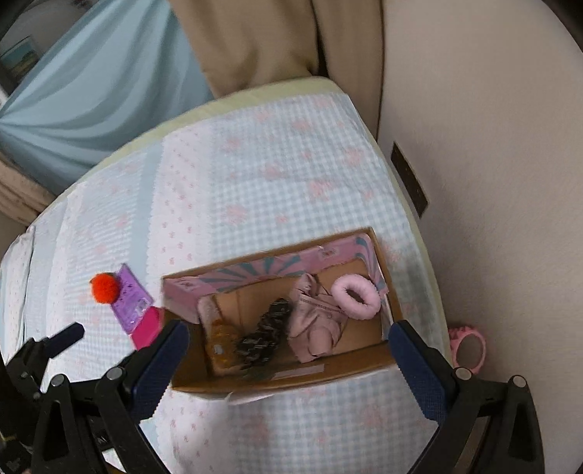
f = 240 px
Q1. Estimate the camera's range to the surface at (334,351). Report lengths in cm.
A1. about 30.8 centimetres

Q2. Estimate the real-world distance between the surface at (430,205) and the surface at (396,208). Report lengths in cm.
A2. about 26.3 centimetres

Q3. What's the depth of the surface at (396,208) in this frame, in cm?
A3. about 37.8 centimetres

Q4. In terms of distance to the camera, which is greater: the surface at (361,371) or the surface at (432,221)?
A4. the surface at (432,221)

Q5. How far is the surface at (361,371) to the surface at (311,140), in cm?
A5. about 44.2 centimetres

